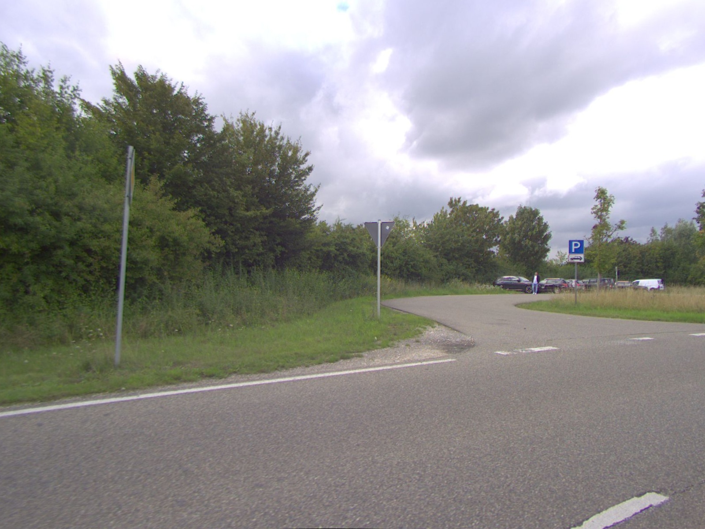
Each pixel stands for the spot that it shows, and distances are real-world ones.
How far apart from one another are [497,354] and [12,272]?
9399mm

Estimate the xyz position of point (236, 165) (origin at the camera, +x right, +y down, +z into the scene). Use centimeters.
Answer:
(-470, -381, 1734)

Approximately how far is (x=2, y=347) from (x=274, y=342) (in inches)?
185

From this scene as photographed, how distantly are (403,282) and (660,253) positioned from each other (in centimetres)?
5414

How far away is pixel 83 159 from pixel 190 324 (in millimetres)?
4623

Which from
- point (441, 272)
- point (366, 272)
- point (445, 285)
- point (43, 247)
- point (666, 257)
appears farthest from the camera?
point (666, 257)

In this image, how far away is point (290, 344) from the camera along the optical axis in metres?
8.05

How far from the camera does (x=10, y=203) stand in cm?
780

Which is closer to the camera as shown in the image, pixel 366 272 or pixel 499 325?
pixel 499 325

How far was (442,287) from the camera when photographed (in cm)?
3279

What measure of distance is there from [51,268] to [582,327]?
12.2 metres

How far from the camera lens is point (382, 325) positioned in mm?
10356

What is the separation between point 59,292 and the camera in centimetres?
940

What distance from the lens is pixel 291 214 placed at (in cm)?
1952

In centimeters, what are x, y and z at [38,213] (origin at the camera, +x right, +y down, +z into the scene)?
(-637, -100, 855)

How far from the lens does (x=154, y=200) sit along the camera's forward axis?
452 inches

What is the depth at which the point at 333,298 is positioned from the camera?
2177 centimetres

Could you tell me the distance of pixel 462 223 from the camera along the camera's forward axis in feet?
148

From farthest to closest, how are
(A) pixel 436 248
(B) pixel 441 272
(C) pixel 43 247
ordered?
(A) pixel 436 248, (B) pixel 441 272, (C) pixel 43 247

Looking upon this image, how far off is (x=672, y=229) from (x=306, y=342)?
7995 centimetres

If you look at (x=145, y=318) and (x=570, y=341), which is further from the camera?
(x=145, y=318)

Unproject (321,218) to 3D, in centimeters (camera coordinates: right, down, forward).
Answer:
(-208, -288, 2852)

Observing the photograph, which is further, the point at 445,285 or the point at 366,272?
the point at 445,285
